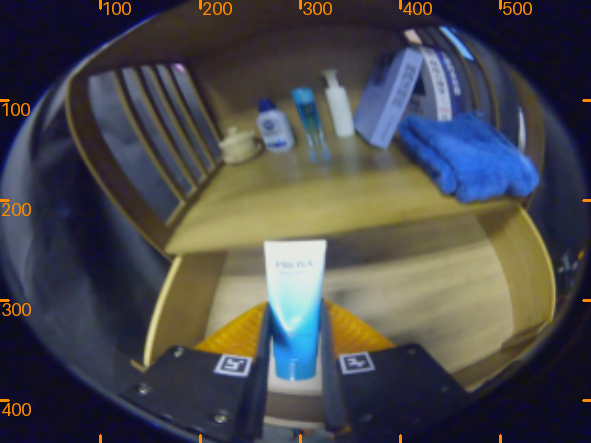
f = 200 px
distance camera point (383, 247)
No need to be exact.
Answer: 291 mm
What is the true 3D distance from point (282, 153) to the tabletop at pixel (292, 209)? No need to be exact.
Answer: 216 mm
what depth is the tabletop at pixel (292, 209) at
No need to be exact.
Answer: 240 mm
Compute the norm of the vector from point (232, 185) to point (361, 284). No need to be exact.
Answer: 280 mm
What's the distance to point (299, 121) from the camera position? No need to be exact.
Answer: 413 mm
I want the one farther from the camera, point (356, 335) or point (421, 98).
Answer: point (421, 98)
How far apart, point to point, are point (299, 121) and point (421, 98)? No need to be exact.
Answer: 278 mm
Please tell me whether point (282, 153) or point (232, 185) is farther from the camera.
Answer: point (282, 153)
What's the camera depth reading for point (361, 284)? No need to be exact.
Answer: 258 mm
